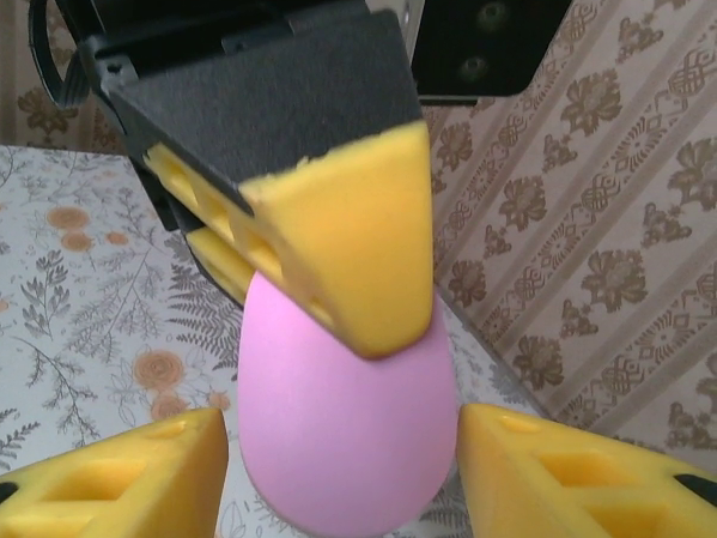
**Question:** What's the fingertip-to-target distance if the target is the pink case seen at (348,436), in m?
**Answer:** I'd put it at 0.007 meters.

